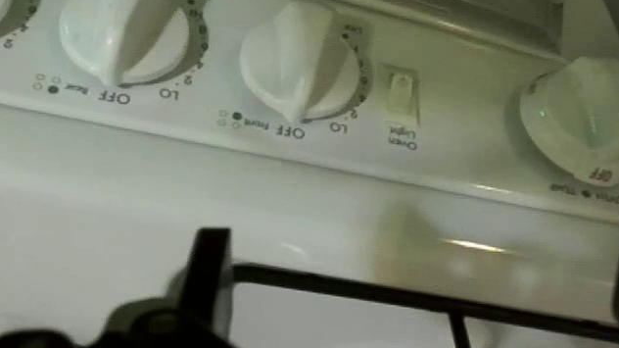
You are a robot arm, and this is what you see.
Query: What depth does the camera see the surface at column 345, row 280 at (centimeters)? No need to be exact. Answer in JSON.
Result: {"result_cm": 29}
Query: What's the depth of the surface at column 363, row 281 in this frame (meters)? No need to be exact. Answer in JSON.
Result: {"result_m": 0.29}
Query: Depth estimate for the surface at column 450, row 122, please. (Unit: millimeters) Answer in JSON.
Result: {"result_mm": 315}
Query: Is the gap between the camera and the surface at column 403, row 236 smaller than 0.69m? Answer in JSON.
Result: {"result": true}
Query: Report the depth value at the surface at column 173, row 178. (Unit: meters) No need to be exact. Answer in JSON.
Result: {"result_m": 0.26}
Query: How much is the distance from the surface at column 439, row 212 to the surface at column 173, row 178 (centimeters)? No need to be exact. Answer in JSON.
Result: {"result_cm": 11}
